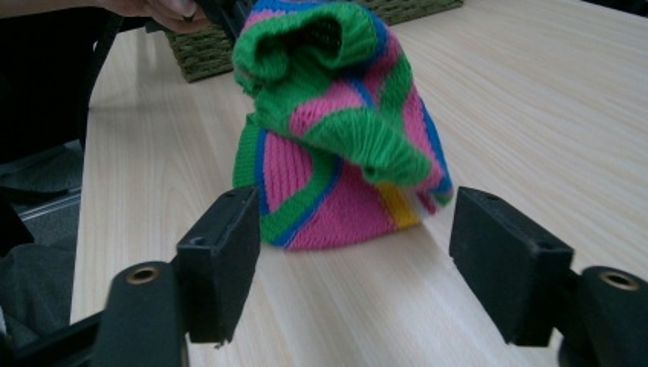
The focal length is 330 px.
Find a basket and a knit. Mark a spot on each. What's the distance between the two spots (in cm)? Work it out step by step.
Basket: pixel (200, 49), depth ≈ 35.5 cm
Knit: pixel (320, 61), depth ≈ 14.3 cm
Gap across the image ≈ 15.9 cm
Depth gap = 35.5 − 14.3 = 21.2 cm
Total distance = √(gap across the image² + depth gap²) = √(15.9² + 21.2²) = 26.5 cm
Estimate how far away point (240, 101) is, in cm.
33.4
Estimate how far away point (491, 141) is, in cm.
25.7
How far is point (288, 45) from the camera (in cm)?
14.4
